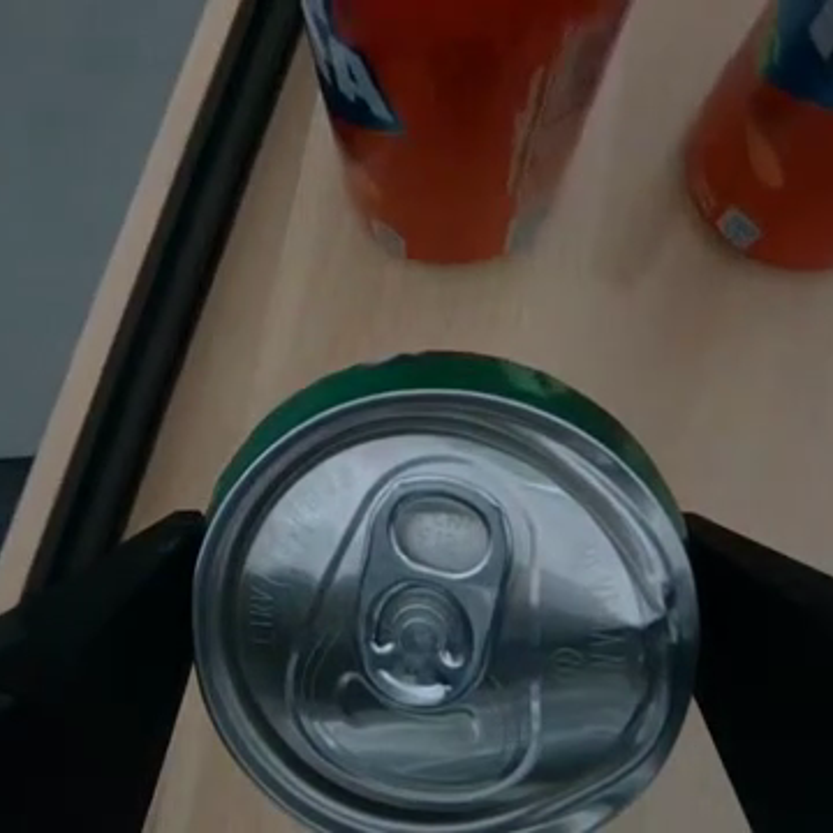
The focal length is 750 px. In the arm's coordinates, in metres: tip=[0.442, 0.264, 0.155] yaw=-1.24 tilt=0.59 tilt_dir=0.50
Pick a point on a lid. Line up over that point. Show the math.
Lid: pixel (443, 614)
Going straight down, the gripper lands at: (435, 554)
Offset right in the picture ≈ 0.002 m
Offset up in the picture ≈ -0.008 m
Picture right, in the arm's axes = (cos(yaw), sin(yaw)) = (cos(-1.24), sin(-1.24)) = (0.325, -0.946)
Picture up, in the arm's axes = (-sin(yaw), cos(yaw)) = (0.946, 0.325)
Move = offset right × picture right + offset up × picture up = 0.002 × (0.325, -0.946) + (-0.008) × (0.946, 0.325) = (-0.007, -0.004) m
Target = tip + move = (0.442, 0.264) + (-0.007, -0.004) = (0.435, 0.260) m
Distance to move = √((-0.007)² + (-0.004)²) = 0.008 m
Lined up to begin with (within 0.02 m)? 0.008 < 0.02, so yes
